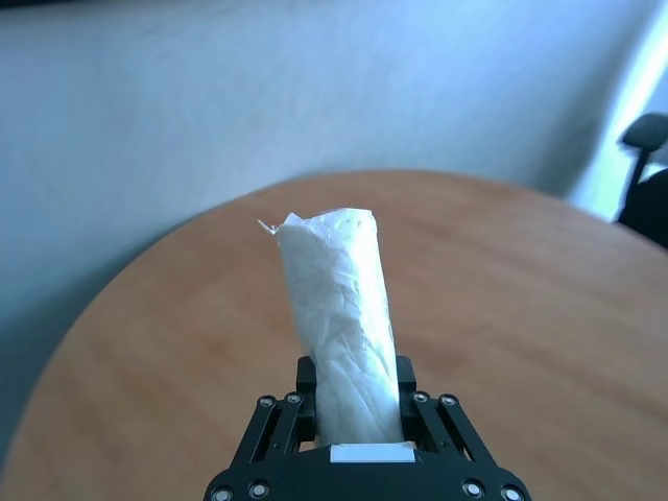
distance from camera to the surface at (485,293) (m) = 0.380
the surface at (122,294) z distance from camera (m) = 0.407
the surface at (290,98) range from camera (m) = 0.511
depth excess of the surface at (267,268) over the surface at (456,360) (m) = 0.098
